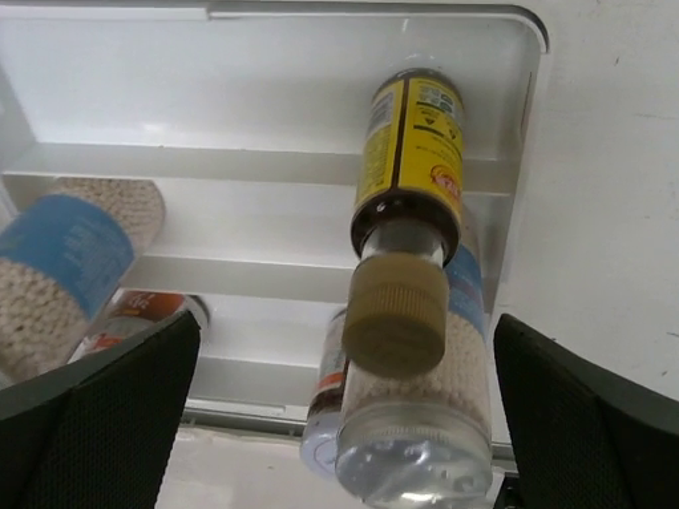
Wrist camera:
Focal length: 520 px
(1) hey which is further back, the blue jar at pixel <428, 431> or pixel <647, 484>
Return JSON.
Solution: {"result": "blue jar at pixel <428, 431>"}
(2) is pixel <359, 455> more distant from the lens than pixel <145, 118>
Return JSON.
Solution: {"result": false}
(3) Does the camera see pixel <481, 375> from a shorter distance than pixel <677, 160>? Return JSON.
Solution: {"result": true}
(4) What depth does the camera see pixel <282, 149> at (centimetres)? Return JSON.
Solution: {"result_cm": 28.2}
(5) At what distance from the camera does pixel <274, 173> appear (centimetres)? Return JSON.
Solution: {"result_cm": 26.7}
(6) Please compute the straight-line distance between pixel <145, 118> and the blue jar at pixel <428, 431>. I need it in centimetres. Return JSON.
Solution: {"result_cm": 21.8}
